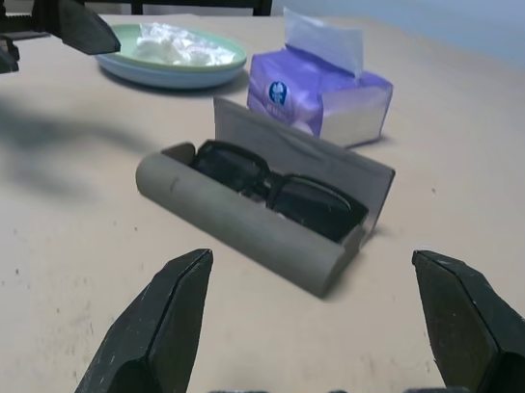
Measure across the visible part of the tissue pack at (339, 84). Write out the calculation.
True size ≈ 14.5 cm
Edges: (253, 58), (389, 100)
Apparent size = √((389 − 253)² + (100 − 58)²) = 142 px
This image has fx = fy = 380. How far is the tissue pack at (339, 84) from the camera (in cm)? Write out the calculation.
Depth = focal length × true size / apparent size = 380 × 14.5 / 142 = 38.8 cm
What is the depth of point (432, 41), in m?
1.064
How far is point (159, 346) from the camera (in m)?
0.080
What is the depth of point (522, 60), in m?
1.127
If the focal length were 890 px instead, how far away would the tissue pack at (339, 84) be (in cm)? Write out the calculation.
Depth = focal length × true size / apparent size = 890 × 14.5 / 142 = 90.9 cm
